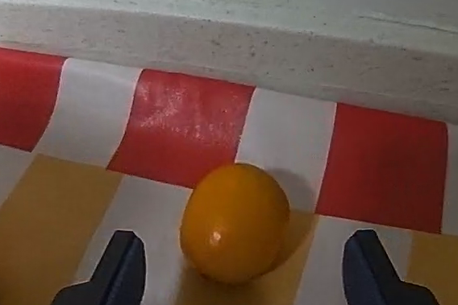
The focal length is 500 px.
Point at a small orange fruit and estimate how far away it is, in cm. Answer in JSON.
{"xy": [238, 208], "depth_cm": 13.5}
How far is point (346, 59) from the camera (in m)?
0.167
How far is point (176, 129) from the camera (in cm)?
18.1
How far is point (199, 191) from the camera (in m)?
0.142
